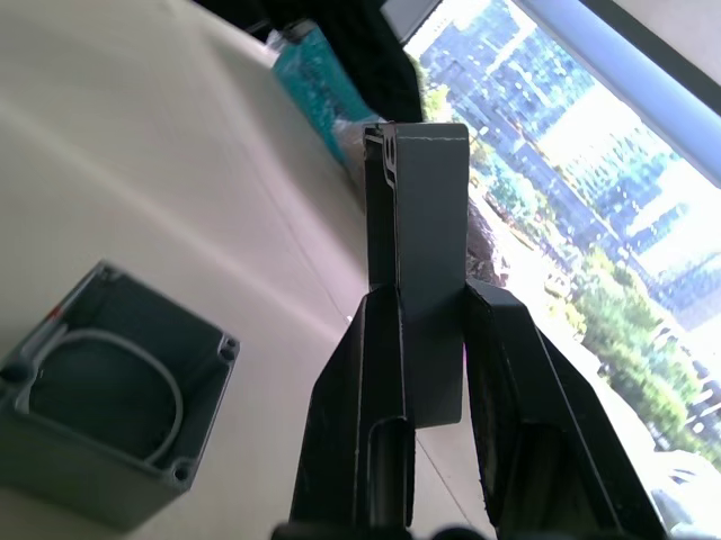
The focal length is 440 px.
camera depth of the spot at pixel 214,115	14.7 in.
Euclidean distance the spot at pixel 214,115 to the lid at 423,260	13.4 in.
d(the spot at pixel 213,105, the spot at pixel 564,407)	15.6 in.
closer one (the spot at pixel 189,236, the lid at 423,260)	The lid at 423,260.
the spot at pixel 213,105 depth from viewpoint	15.2 in.
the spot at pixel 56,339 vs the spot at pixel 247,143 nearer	The spot at pixel 56,339.
